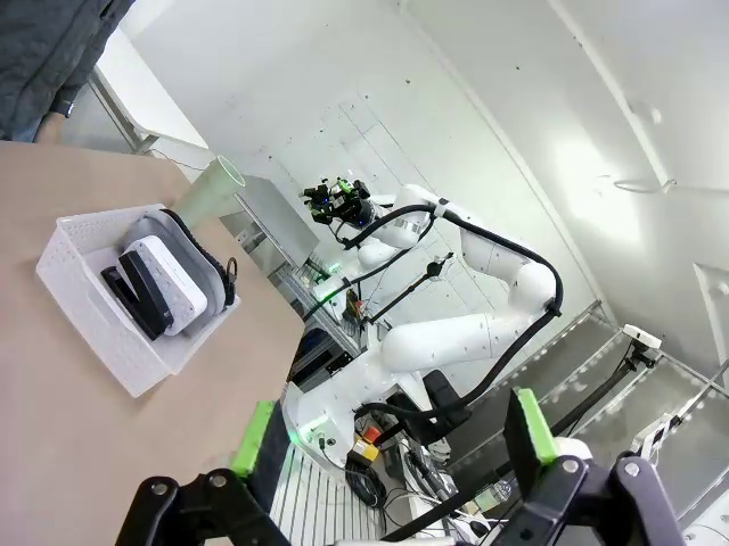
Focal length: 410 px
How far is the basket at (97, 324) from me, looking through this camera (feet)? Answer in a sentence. The basket at (97, 324) sits about 1.2 feet away.
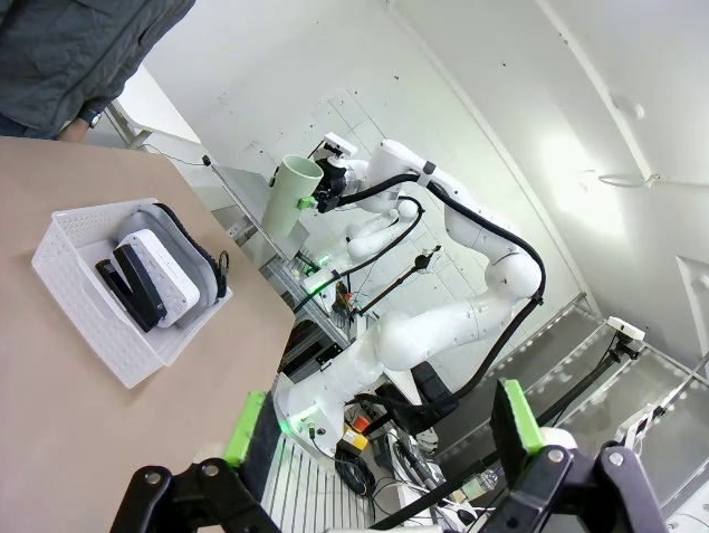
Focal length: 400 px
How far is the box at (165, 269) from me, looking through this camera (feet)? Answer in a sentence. The box at (165, 269) sits about 1.7 feet away.
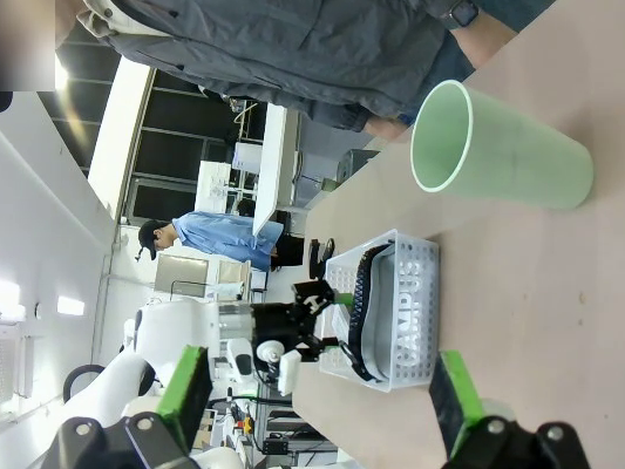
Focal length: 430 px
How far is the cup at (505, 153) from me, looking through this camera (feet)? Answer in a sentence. The cup at (505, 153) sits about 0.9 feet away.
